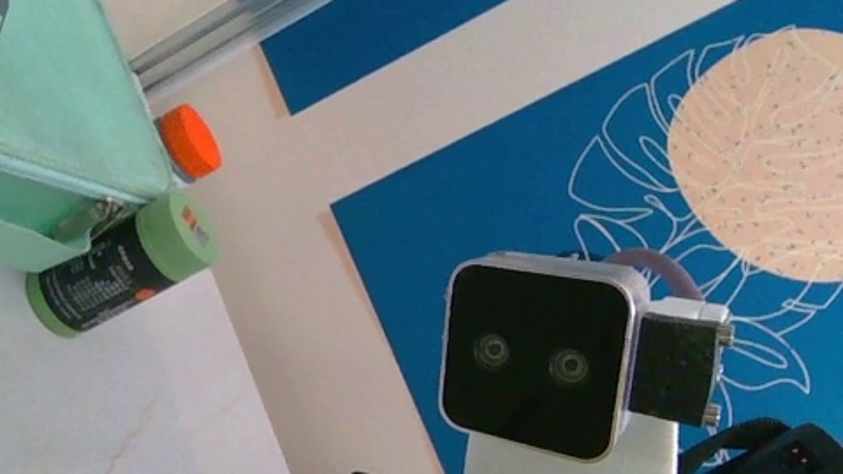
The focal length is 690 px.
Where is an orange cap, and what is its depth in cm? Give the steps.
Location: (187, 136)
Edge pixels: (171, 110), (208, 174)
Size in pixels = √((208 - 171)² + (174 - 110)²) = 74 px
Real size ≈ 5.0 cm
Distance = focal length · real size / size in pixels = 690 · 5.0 / 74 = 46.6 cm
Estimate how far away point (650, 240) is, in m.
0.66
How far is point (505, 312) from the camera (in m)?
0.16
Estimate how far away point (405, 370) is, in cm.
70.4
